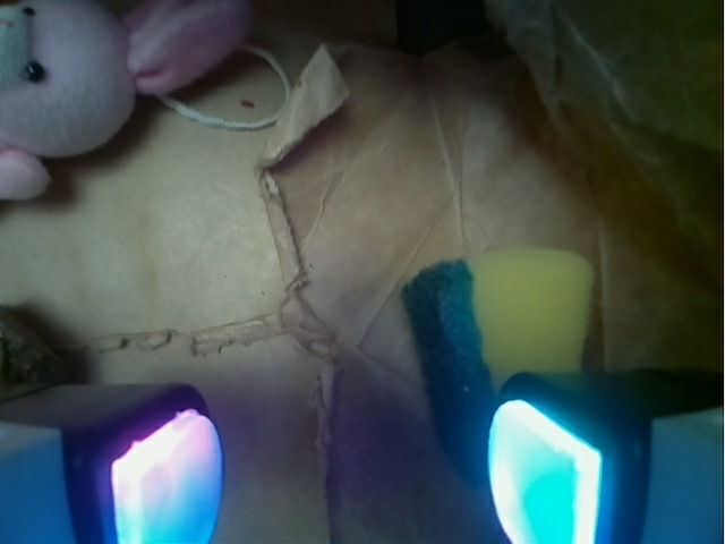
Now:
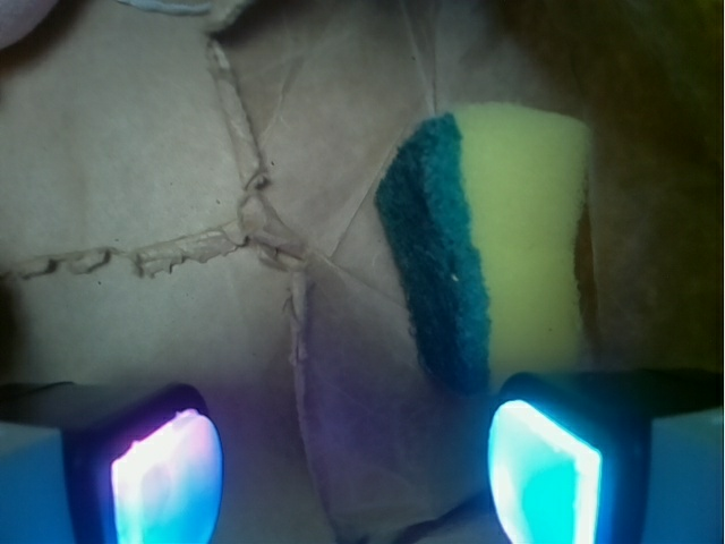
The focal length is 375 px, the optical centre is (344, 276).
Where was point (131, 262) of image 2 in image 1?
[188, 343]
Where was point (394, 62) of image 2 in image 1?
[425, 170]
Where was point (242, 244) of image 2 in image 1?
[281, 332]
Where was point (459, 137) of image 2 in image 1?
[471, 279]
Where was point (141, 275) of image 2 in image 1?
[194, 355]
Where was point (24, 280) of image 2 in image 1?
[100, 353]
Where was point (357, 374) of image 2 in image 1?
[376, 452]
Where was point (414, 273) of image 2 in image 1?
[431, 368]
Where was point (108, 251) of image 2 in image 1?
[169, 333]
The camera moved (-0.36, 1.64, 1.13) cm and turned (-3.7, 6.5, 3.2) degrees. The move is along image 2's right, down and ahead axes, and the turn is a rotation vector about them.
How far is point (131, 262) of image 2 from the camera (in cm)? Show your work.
Match in image 1: (188, 343)
Lens distortion: small
Without the rotation = (188, 343) rotated by (3.7, -6.5, -3.2) degrees = (141, 331)
Shift in y = 331 - 262 = 69 px
Pixels from centre = 331 - 276 = 55 px
Depth = (focal length * move down - pixels from centre * move ahead) / shift = (375 * 1.64 - 55 * 1.13) / 69 = (615 - 62.15) / 69 = 552.85 / 69 = 8.0 cm
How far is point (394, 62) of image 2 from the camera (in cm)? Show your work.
Match in image 1: (425, 170)
Lens distortion: small
Without the rotation = (425, 170) rotated by (3.7, -6.5, -3.2) degrees = (376, 142)
Shift in y = 142 - 62 = 80 px
Pixels from centre = 142 - 276 = -134 px
Depth = (focal length * move down - pixels from centre * move ahead) / shift = (375 * 1.64 - (-134) * 1.13) / 80 = (615 - (-151.42)) / 80 = 766.42 / 80 = 9.6 cm
